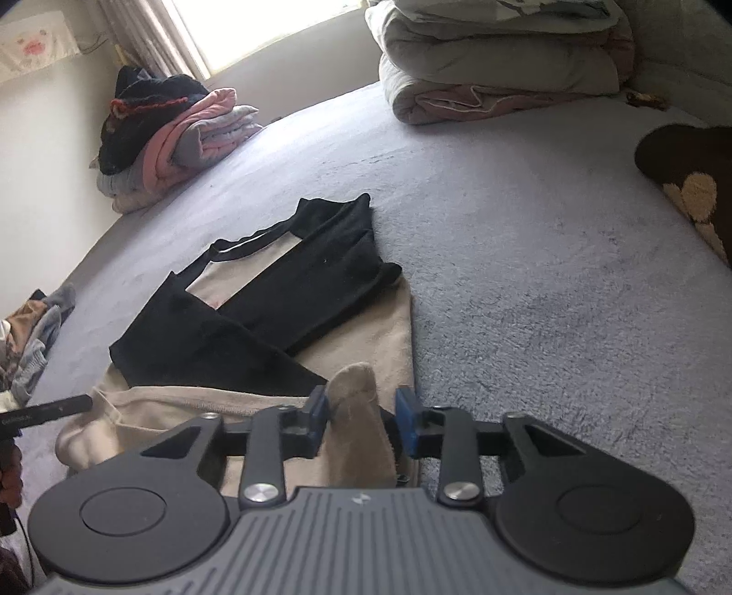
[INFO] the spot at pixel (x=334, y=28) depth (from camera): 1689 millimetres
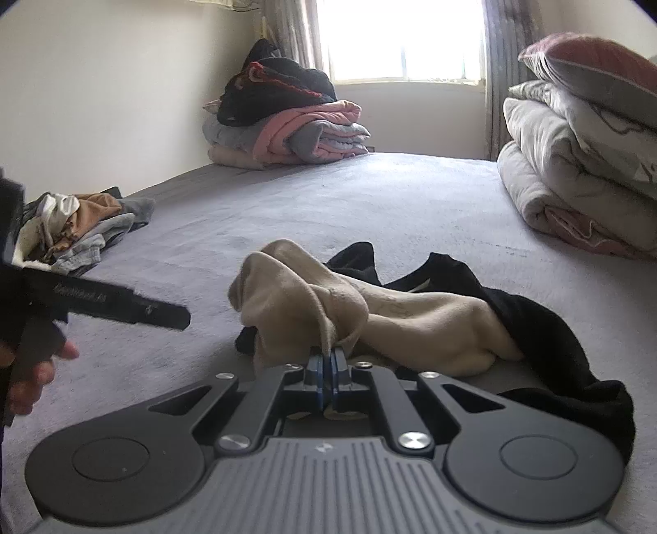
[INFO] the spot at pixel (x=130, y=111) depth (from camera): 1444 millimetres
